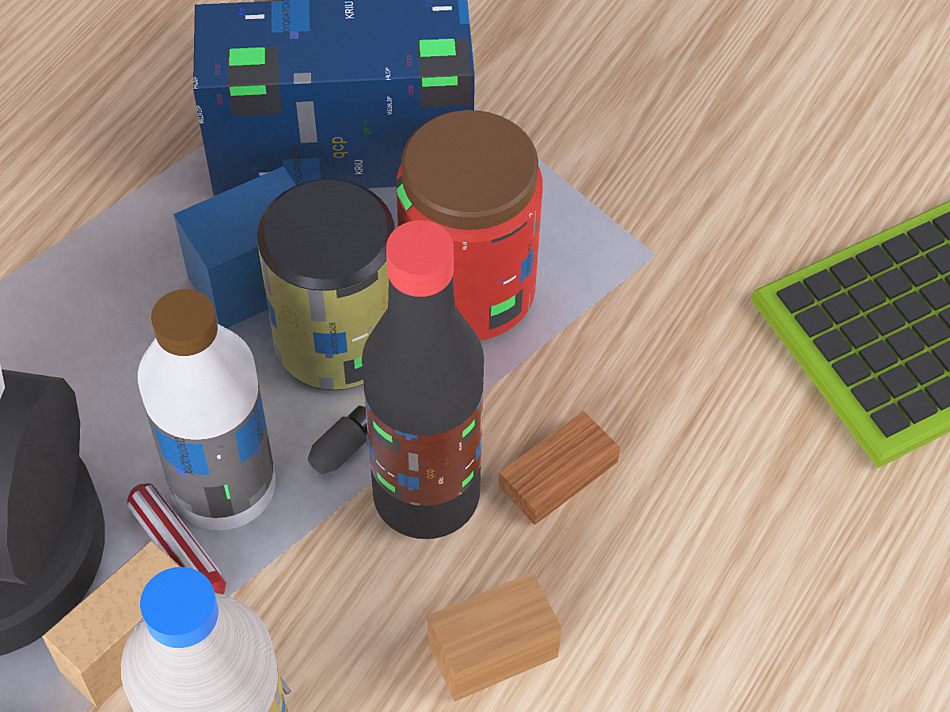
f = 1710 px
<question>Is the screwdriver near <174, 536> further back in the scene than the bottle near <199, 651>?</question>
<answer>yes</answer>
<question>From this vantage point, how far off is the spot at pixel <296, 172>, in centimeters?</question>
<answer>roughly 104.8 centimetres</answer>
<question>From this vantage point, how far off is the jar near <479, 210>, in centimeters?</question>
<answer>roughly 90.4 centimetres</answer>
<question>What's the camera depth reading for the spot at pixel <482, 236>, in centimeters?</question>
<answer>roughly 91.7 centimetres</answer>
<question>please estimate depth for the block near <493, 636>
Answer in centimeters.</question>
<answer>roughly 86.6 centimetres</answer>
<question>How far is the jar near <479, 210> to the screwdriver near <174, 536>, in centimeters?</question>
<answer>roughly 24.0 centimetres</answer>
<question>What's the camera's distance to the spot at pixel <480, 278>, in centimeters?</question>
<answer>roughly 94.6 centimetres</answer>
